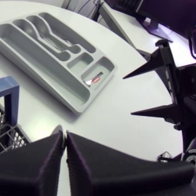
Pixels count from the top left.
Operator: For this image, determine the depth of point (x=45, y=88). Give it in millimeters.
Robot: 435 mm
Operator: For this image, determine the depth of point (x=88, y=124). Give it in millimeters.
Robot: 447 mm
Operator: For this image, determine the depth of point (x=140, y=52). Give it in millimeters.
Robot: 942 mm
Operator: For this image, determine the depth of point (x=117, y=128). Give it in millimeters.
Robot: 486 mm
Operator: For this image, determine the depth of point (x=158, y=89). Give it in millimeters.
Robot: 741 mm
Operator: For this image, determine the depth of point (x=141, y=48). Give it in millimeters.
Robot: 954 mm
